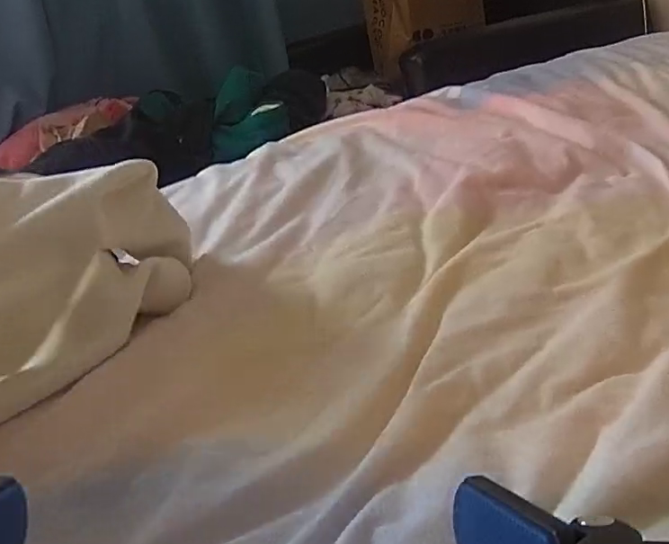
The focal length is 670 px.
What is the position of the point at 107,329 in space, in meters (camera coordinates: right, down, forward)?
(-0.129, 0.032, 0.367)

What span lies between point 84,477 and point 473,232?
283 mm

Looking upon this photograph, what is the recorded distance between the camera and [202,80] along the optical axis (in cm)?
158.5

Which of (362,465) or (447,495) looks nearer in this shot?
(447,495)

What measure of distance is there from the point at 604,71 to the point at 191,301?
0.56 metres

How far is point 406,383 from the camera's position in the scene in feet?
1.03

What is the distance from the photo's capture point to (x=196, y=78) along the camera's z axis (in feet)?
5.18

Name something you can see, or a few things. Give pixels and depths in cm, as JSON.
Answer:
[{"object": "bed", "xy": [545, 271], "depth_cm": 37.6}]

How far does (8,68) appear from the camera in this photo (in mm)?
1331

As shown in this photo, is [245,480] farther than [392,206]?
No

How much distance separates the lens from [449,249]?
423 millimetres

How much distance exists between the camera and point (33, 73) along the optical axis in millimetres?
1361

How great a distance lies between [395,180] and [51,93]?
3.861ft

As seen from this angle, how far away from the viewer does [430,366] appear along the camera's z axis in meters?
0.32

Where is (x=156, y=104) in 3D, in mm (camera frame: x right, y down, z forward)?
(-377, -367, 1389)

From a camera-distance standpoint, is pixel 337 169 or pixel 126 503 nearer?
pixel 126 503

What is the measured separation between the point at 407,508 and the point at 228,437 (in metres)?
0.10

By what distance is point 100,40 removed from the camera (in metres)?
1.45
